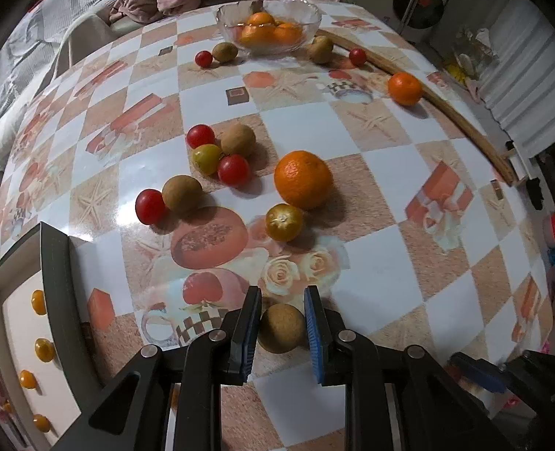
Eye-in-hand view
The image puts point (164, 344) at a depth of one hundred twenty-one millimetres.
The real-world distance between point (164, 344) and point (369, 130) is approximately two hundred thirty-five millimetres.
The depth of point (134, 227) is one hundred forty-four millimetres.
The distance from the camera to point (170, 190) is one hundred thirty millimetres.
